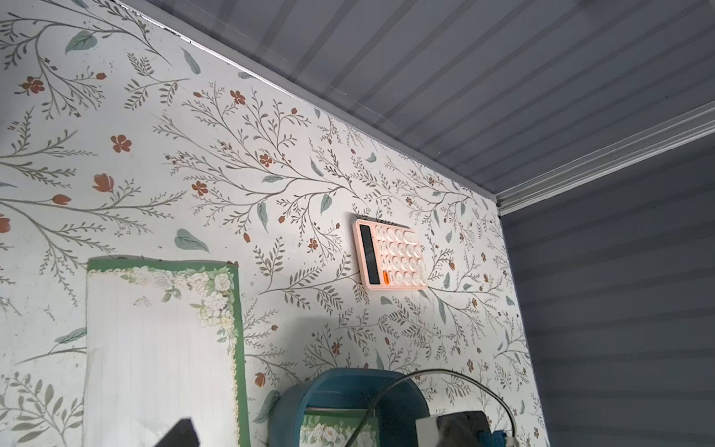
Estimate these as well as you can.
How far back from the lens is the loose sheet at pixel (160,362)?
23.7 centimeters.
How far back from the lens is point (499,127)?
63.3 centimeters.
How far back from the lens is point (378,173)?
52.2 centimeters.
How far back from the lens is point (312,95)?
47.4 centimeters.
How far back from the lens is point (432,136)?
63.5 centimeters.
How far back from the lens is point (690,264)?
61.5 centimeters.
